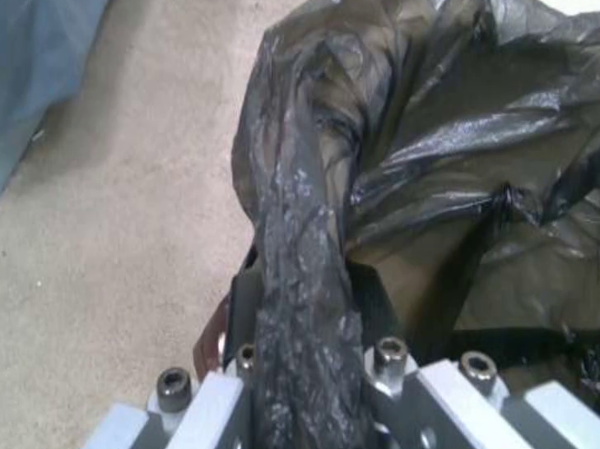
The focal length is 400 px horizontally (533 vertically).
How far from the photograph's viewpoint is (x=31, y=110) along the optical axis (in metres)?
0.463

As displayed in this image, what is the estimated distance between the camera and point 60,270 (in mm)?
498

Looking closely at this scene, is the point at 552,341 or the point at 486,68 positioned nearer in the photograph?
the point at 486,68

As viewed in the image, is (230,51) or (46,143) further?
(230,51)

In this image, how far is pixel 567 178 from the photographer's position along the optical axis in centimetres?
20.1

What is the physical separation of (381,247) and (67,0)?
472 millimetres

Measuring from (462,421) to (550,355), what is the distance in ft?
0.565

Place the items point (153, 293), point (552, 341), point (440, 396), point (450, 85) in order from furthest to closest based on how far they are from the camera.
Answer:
point (153, 293)
point (552, 341)
point (450, 85)
point (440, 396)

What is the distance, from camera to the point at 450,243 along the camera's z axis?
0.200 meters

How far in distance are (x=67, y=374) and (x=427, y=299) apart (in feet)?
1.393

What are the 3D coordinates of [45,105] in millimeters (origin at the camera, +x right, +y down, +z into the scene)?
(-315, -111, 472)

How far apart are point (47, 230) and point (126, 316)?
0.146 metres

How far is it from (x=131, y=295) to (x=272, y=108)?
1.481 feet

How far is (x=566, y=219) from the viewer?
213mm

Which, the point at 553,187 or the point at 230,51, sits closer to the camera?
the point at 553,187

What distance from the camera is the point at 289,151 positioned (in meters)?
0.120

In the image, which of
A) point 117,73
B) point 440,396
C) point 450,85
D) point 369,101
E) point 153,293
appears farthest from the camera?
point 117,73

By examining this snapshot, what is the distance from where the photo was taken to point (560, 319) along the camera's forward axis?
214 mm

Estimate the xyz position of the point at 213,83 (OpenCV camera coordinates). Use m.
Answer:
(-0.167, -0.202, 0.763)

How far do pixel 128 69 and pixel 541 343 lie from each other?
0.707 m

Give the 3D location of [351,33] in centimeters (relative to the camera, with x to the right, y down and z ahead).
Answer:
(1.7, -5.0, 14.5)

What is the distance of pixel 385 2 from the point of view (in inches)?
6.13

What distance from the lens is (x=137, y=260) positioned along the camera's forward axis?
21.40 inches
